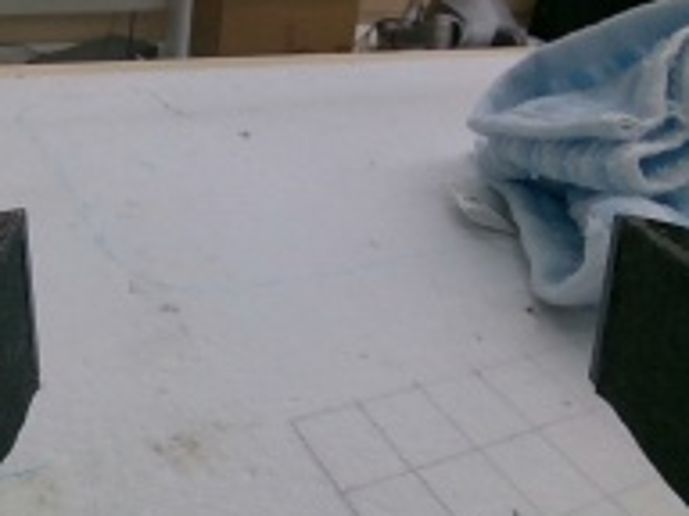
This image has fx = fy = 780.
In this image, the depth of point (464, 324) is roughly 0.242 m.
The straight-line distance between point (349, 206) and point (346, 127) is 0.085 m.
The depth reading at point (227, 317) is 0.224 m.
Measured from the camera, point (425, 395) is 0.209 m away.
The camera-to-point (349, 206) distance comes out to 0.299 m.
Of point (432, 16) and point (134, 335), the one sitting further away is point (432, 16).
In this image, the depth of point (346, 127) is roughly 0.373 m.
